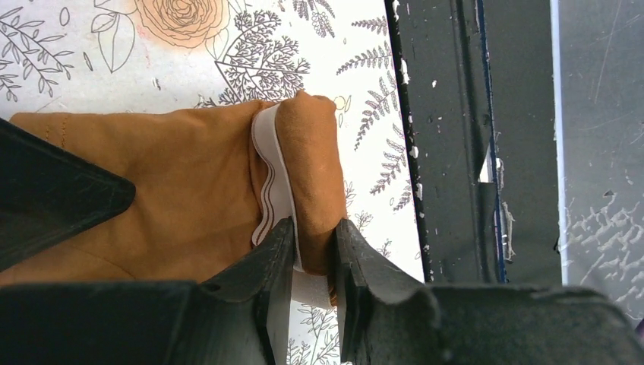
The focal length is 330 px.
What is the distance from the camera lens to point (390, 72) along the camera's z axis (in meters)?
0.19

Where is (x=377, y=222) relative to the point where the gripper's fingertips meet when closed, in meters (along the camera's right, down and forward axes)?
(0.035, 0.004, 0.052)

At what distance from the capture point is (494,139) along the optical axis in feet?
0.71

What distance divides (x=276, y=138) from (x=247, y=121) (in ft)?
0.10

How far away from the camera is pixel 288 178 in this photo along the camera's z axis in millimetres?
128

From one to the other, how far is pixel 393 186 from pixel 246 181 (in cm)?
9.3

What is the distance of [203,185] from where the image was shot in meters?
0.15

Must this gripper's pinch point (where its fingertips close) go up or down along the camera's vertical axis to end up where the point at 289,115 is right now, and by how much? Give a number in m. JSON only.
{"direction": "up", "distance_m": 0.045}

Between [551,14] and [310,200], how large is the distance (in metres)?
0.22

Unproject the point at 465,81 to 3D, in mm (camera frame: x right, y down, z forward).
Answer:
(90, -66, 207)

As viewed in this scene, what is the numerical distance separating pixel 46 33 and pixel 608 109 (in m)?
0.36

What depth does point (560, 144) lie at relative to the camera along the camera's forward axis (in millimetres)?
240

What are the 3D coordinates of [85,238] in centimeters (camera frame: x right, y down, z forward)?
(-10.1, 2.2, 13.7)

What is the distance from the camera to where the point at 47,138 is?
0.13 m

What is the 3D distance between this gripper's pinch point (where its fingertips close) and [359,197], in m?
0.05

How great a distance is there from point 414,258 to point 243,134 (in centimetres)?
13.6

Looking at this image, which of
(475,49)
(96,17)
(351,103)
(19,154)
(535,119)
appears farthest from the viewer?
(535,119)

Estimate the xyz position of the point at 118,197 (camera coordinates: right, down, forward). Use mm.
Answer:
(-83, 5, 130)

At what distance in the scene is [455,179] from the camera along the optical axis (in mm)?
216

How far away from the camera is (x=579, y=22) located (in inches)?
9.04

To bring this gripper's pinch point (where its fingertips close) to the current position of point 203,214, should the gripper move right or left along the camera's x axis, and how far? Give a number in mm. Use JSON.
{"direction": "left", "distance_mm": 53}

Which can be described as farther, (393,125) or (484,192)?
(484,192)

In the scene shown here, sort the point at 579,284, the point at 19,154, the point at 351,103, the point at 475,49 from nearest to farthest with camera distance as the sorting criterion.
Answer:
the point at 19,154 → the point at 351,103 → the point at 475,49 → the point at 579,284

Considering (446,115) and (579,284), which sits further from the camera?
(579,284)

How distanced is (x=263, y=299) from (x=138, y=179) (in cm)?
10.3

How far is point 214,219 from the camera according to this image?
152mm
